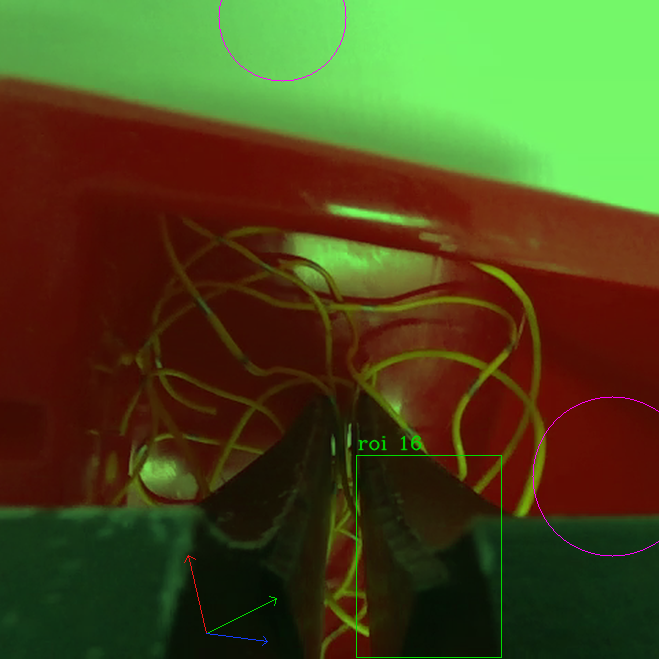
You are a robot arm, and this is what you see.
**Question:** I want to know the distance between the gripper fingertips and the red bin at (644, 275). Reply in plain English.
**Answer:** The red bin at (644, 275) lies roughly 0.090 m from the fingertips.

